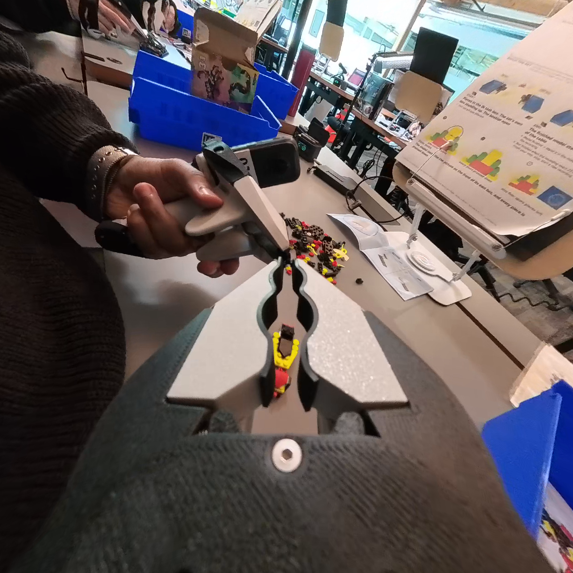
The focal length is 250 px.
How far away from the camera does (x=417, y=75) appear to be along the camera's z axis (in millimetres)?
1658

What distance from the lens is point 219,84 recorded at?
55.0 cm

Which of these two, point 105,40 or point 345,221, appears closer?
point 345,221

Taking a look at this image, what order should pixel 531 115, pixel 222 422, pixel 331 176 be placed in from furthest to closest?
pixel 331 176, pixel 531 115, pixel 222 422

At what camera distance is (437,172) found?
1.492 feet

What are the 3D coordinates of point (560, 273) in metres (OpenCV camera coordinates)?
(0.396, -0.020, 0.356)

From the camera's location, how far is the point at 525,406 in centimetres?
28.0

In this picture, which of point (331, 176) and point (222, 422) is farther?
point (331, 176)

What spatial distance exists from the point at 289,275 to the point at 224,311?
0.291 m

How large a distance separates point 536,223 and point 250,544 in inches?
20.41

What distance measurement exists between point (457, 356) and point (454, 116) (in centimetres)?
43.5

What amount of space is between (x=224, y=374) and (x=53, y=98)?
31.4 cm

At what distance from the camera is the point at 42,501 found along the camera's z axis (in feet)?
0.451

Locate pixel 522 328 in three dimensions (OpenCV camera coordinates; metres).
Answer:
(0.523, 0.092, 0.546)

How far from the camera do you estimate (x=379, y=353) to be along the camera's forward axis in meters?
0.077

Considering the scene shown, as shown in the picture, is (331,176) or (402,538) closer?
(402,538)

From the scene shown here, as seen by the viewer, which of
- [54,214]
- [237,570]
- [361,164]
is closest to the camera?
[237,570]

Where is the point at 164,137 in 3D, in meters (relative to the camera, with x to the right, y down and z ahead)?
(-0.248, -0.304, 0.506)

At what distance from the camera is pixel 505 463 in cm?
22.4

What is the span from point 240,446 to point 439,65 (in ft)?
7.464

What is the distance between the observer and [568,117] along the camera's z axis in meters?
0.368

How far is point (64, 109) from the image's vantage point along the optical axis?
23.0 centimetres

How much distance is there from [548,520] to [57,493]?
438 mm
